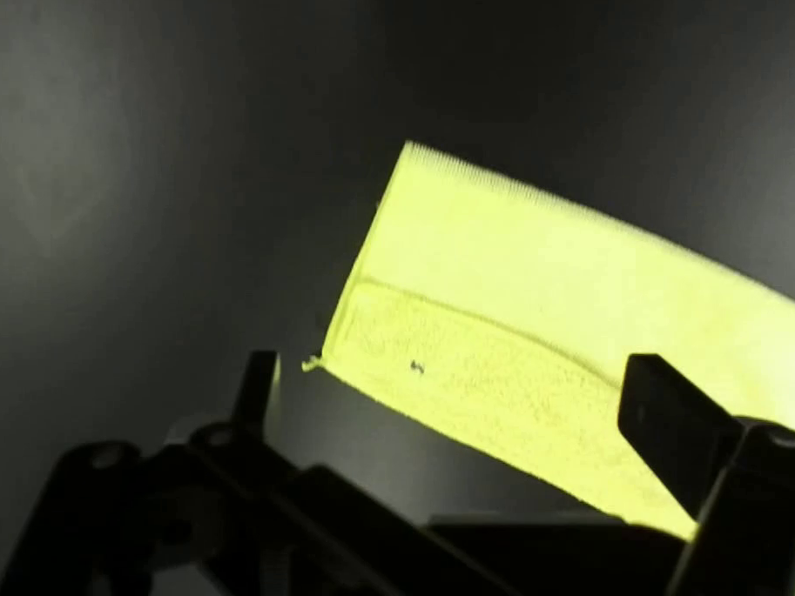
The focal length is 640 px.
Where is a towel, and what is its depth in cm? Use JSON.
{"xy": [508, 294], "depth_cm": 33.9}
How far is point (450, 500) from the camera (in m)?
0.39
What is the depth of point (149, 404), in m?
0.41
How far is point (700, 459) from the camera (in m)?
0.13
